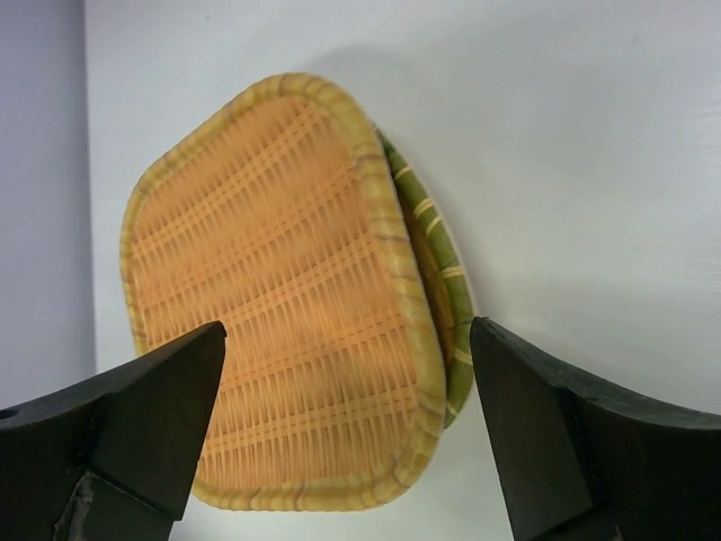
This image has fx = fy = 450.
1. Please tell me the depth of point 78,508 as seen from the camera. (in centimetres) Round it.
7
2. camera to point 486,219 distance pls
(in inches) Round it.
8
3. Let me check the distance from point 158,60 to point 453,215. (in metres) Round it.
0.34
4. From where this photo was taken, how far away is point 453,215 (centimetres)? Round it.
21
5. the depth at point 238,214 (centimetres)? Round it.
23
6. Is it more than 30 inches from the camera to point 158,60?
Nope
